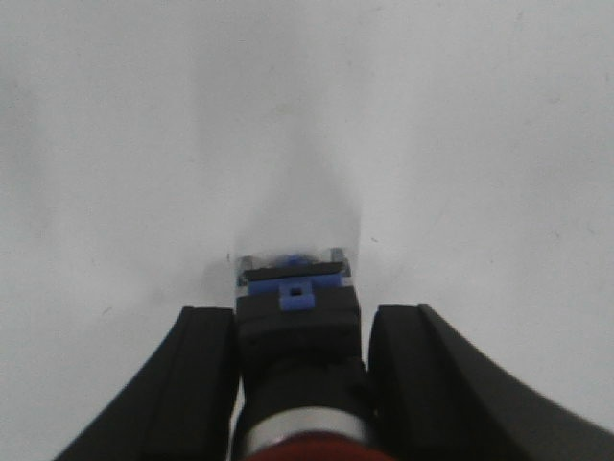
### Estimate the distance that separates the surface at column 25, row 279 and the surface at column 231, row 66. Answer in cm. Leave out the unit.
8.4

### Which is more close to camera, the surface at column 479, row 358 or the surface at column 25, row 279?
surface at column 479, row 358

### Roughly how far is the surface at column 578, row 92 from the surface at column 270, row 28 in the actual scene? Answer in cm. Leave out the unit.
8.7

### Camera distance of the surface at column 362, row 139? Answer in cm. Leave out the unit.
13.0

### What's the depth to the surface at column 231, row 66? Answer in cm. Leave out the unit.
12.1

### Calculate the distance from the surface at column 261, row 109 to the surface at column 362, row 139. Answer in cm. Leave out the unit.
2.9

